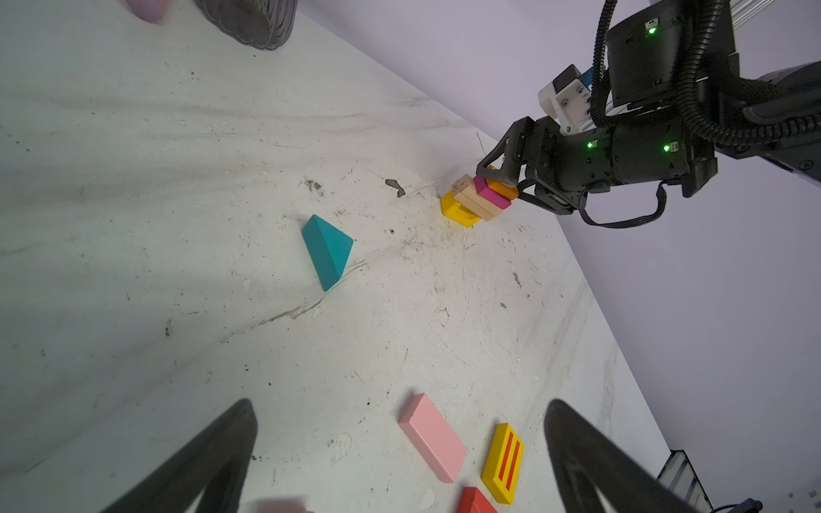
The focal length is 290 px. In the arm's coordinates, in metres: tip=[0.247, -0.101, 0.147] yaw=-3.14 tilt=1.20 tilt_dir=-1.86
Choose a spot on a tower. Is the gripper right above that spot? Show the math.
Tower: pixel (477, 202)
Going straight down, the gripper lands at: (272, 452)
Error right in the picture: about 0.195 m
Error up in the picture: about 0.281 m
Picture right, in the arm's axes = (cos(yaw), sin(yaw)) = (cos(-3.14), sin(-3.14)) = (-1.000, -0.002)
Picture up, in the arm's axes = (-sin(yaw), cos(yaw)) = (0.002, -1.000)
Move = error right * picture right + error up * picture up = 0.195 * (-1.000, -0.002) + 0.281 * (0.002, -1.000) = (-0.194, -0.281) m
New position = tip + move = (0.247, -0.101) + (-0.194, -0.281) = (0.053, -0.382) m
Length of the move = sqrt((-0.194)^2 + (-0.281)^2) = 0.341 m
Lined up (within 0.02 m)? 0.341 >= 0.02, so no
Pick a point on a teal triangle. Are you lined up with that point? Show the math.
Teal triangle: pixel (327, 251)
Going straight down, the gripper lands at: (272, 452)
Error right in the picture: about 0.003 m
Error up in the picture: about 0.129 m
Picture right, in the arm's axes = (cos(yaw), sin(yaw)) = (cos(-3.14), sin(-3.14)) = (-1.000, -0.002)
Picture up, in the arm's axes = (-sin(yaw), cos(yaw)) = (0.002, -1.000)
Move = error right * picture right + error up * picture up = 0.003 * (-1.000, -0.002) + 0.129 * (0.002, -1.000) = (-0.003, -0.129) m
New position = tip + move = (0.247, -0.101) + (-0.003, -0.129) = (0.244, -0.230) m
Length of the move = sqrt((-0.003)^2 + (-0.129)^2) = 0.129 m
Lined up (within 0.02 m)? 0.129 >= 0.02, so no
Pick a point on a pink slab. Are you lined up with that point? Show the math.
Pink slab: pixel (433, 437)
Going straight down, the gripper lands at: (272, 452)
Error right in the picture: about 0.122 m
Error up in the picture: about 0.012 m
Picture right, in the arm's axes = (cos(yaw), sin(yaw)) = (cos(-3.14), sin(-3.14)) = (-1.000, -0.002)
Picture up, in the arm's axes = (-sin(yaw), cos(yaw)) = (0.002, -1.000)
Move = error right * picture right + error up * picture up = 0.122 * (-1.000, -0.002) + 0.012 * (0.002, -1.000) = (-0.122, -0.012) m
New position = tip + move = (0.247, -0.101) + (-0.122, -0.012) = (0.125, -0.113) m
Length of the move = sqrt((-0.122)^2 + (-0.012)^2) = 0.123 m
Lined up (within 0.02 m)? 0.123 >= 0.02, so no
